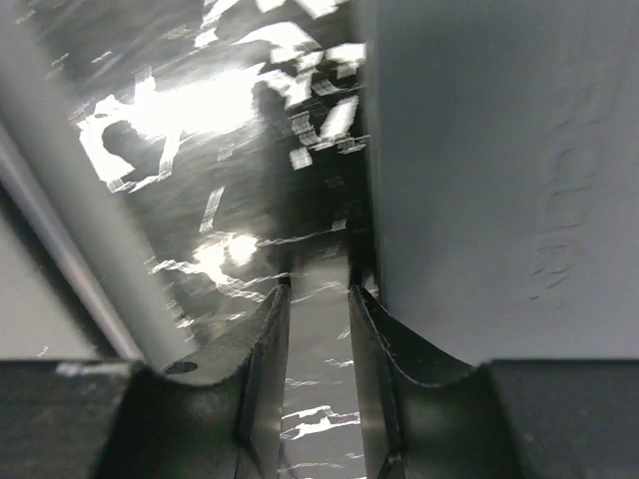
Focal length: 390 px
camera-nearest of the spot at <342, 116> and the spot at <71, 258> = The spot at <342, 116>.
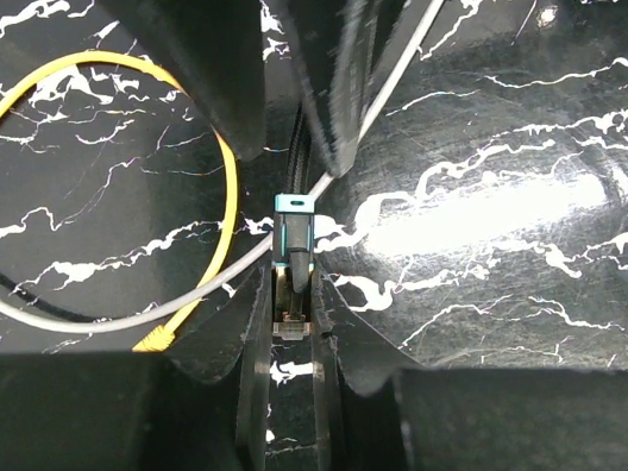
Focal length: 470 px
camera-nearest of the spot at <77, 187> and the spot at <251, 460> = The spot at <251, 460>.
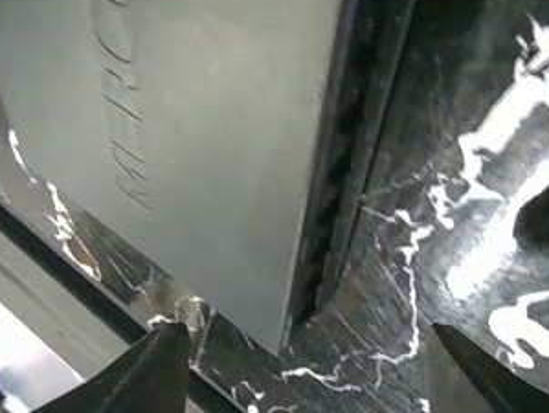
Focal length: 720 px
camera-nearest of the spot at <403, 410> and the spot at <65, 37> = The spot at <65, 37>.
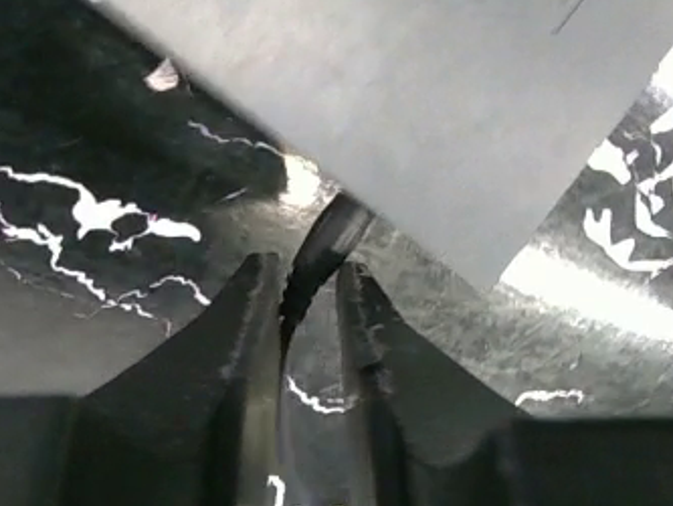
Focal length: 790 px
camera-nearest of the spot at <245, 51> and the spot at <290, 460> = The spot at <245, 51>.
